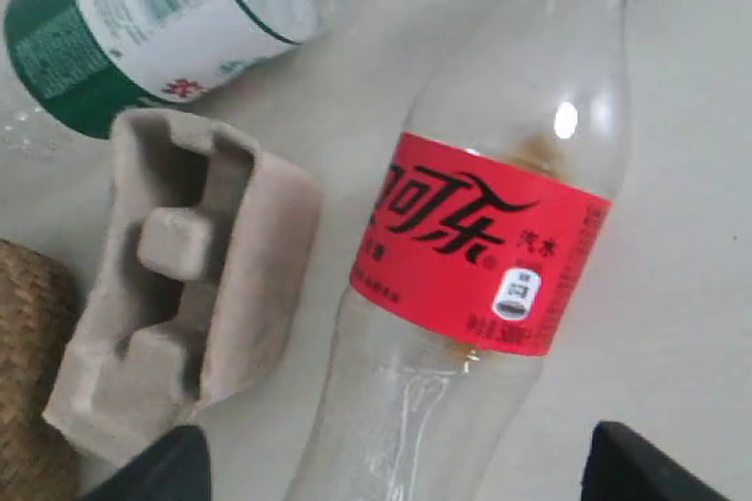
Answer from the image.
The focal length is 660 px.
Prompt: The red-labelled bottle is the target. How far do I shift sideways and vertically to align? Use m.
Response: Right: 0.012 m, up: 0.003 m

